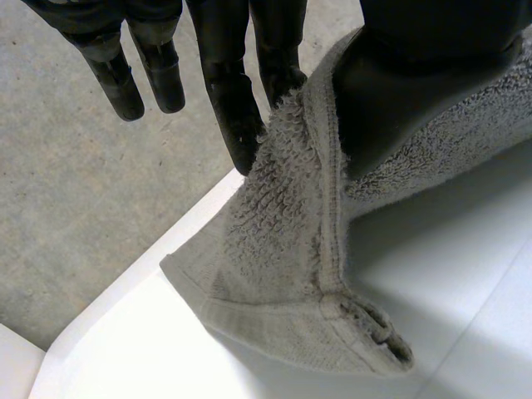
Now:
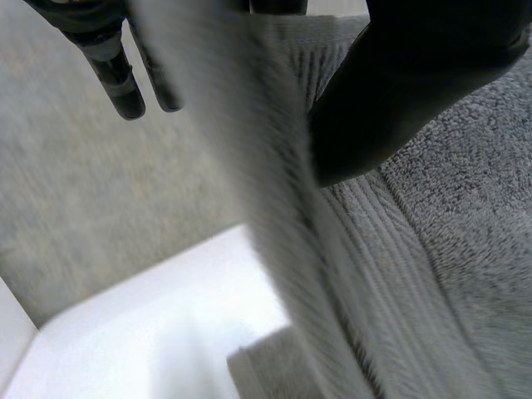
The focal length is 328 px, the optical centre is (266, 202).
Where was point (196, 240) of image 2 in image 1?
[175, 217]
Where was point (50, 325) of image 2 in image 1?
[55, 344]
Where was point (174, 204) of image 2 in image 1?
[139, 187]
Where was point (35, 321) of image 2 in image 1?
[41, 346]
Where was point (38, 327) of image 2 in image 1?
[46, 350]
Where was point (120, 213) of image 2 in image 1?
[86, 213]
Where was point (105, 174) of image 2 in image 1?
[56, 179]
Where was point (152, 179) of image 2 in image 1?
[106, 169]
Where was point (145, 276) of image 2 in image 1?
[134, 267]
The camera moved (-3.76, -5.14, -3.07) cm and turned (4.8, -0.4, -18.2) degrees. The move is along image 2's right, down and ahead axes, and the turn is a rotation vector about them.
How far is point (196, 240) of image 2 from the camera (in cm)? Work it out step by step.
Match in image 1: (175, 217)
Lens distortion: small
Without the rotation = (175, 217) rotated by (-4.8, 0.4, 18.2) degrees = (173, 215)
Disparity in y = 215 - 240 = -25 px
Pixels from centre = 215 - 202 = 13 px
Depth = (focal length * move down - pixels from centre * move ahead) / disparity = (328 * (-5.14) - 13 * (-3.07)) / (-25) = (-1685.92 - (-39.91)) / (-25) = -1646.01 / (-25) = 65.8 cm
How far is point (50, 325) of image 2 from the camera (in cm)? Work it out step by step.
Match in image 1: (55, 344)
Lens distortion: small
Without the rotation = (55, 344) rotated by (-4.8, 0.4, 18.2) degrees = (13, 301)
Disparity in x = 13 - 50 = -37 px
Pixels from centre = 13 - 266 = -253 px
Depth = (focal length * move right - pixels from centre * move ahead) / disparity = (328 * (-3.76) - (-253) * (-3.07)) / (-37) = (-1233.28 - 776.71) / (-37) = -2009.99 / (-37) = 54.3 cm
